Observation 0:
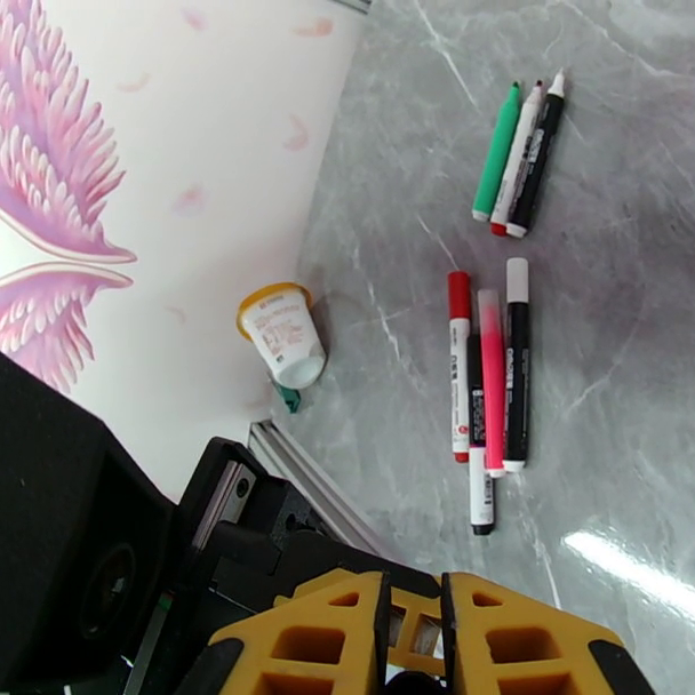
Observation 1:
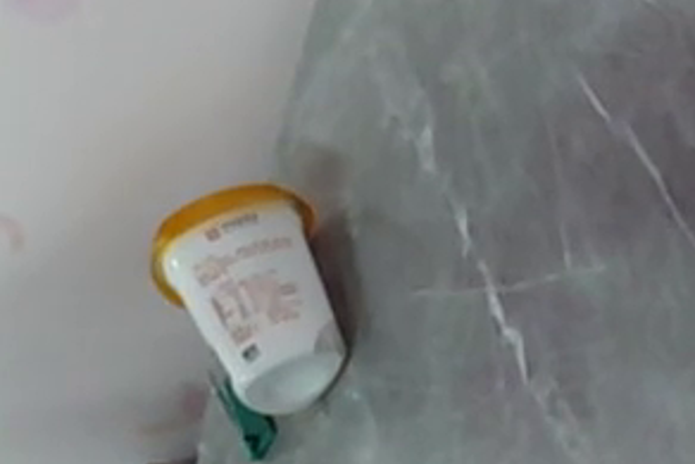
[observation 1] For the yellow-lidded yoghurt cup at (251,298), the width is 7.5 centimetres.
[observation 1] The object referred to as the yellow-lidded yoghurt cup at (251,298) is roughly 12.9 centimetres long.
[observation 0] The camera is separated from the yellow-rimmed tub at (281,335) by 53.6 centimetres.
